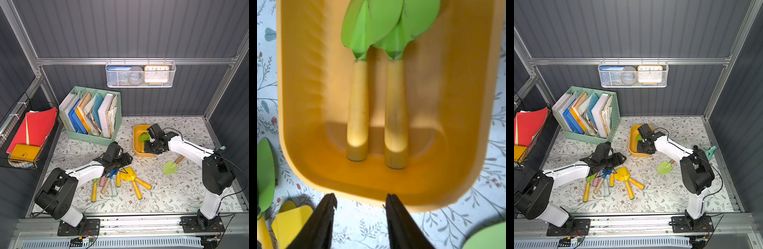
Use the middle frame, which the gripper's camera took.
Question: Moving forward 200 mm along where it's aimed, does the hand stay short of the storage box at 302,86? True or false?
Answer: False

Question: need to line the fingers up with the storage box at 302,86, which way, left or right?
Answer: To reach the storage box at 302,86, the hand has to go left.

